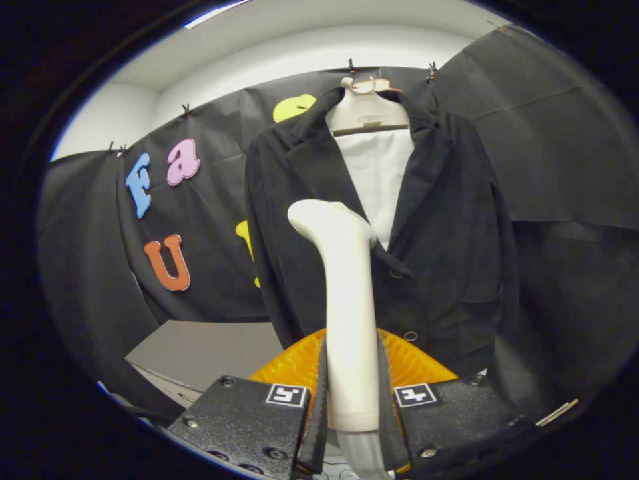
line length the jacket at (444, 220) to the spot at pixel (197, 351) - 0.636 m
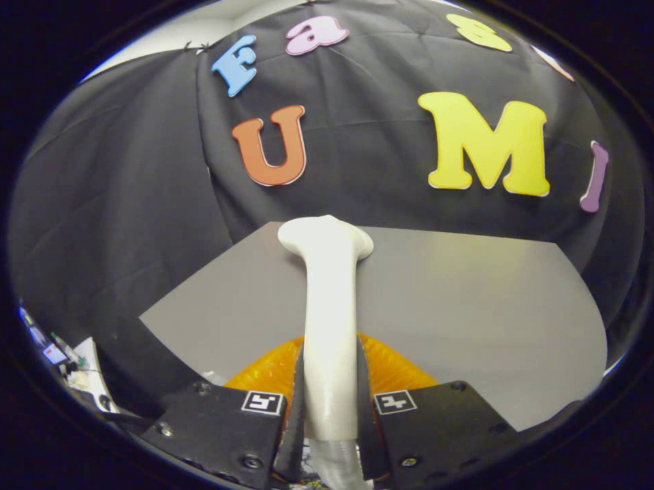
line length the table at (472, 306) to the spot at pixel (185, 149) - 0.866 m
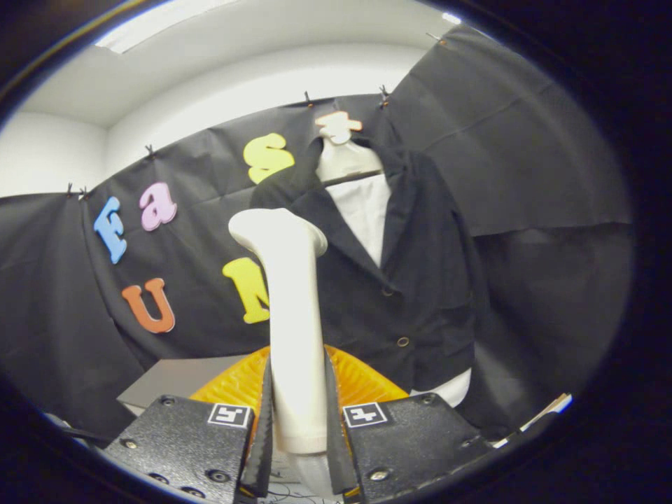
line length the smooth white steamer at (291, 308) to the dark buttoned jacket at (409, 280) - 0.313 m
